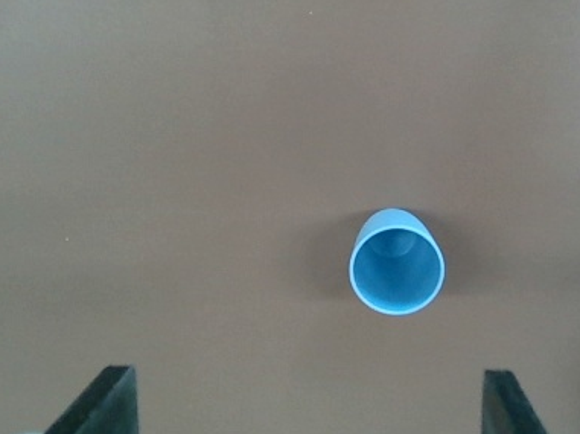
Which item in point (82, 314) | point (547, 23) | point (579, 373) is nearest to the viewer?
point (547, 23)

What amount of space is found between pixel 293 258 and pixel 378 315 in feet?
0.349

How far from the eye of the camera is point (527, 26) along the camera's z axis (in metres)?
0.515

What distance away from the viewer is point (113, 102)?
1.921 feet

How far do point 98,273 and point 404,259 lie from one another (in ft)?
1.030

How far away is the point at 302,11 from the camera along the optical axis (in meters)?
0.539

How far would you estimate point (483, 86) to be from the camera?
534 millimetres

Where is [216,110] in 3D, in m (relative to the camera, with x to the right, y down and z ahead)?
(-0.070, -0.104, 0.574)

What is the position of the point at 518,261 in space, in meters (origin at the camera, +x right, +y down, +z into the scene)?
(0.229, 0.044, 0.575)

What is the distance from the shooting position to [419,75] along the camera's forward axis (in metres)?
0.540

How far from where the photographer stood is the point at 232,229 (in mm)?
604

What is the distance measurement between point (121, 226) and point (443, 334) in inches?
13.67

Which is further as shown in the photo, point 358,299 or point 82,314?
point 82,314

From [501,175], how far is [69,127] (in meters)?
0.426

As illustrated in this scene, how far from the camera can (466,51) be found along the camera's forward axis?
1.732ft

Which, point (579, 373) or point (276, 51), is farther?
point (579, 373)

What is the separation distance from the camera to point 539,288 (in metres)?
0.580

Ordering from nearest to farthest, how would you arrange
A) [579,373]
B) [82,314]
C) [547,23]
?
[547,23]
[579,373]
[82,314]

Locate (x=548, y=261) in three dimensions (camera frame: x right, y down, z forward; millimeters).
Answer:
(259, 45, 571)

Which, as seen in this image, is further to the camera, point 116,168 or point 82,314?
point 82,314

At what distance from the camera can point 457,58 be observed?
0.531m

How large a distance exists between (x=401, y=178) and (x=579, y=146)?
0.175 meters

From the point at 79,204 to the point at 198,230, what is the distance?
0.402ft
